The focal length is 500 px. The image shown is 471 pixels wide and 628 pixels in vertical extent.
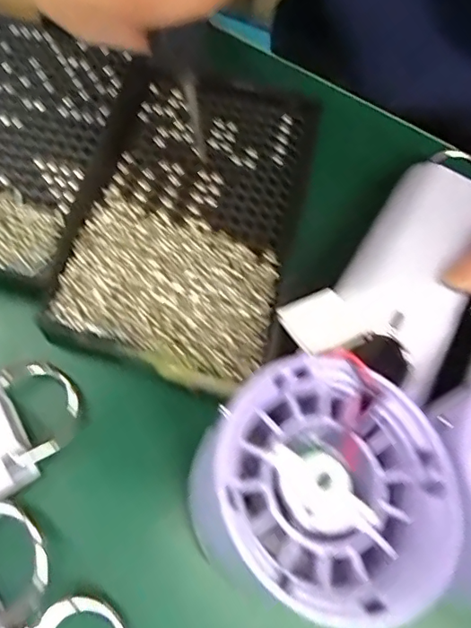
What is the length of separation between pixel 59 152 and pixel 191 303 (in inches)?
3.74

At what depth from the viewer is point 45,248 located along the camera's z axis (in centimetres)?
19.7

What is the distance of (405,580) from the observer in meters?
0.136

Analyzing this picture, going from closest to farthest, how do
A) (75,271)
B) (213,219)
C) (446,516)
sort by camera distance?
(446,516), (75,271), (213,219)

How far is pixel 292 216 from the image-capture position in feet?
0.716

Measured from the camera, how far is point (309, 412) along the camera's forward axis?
15.7cm

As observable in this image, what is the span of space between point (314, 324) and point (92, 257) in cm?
8.9

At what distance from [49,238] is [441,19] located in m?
0.256

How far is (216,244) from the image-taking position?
0.207 m

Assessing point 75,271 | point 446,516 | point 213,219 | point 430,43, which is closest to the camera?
point 446,516

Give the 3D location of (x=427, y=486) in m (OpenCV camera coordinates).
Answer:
(0.051, 0.045, 0.150)

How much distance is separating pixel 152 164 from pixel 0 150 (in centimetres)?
6.9

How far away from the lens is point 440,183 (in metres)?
0.217

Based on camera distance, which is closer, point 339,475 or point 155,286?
point 339,475

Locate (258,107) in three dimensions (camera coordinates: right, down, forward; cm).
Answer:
(1.1, -10.1, 23.3)

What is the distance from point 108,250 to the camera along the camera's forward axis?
196 mm

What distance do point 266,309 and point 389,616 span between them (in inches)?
3.99

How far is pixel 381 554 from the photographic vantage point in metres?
0.144

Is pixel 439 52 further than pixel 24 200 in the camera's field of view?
Yes

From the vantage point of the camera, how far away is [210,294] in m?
0.195

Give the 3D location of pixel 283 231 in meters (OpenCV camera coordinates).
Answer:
(0.020, -0.037, 0.217)

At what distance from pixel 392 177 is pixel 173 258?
11.6 cm

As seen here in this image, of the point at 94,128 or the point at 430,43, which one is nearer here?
the point at 94,128
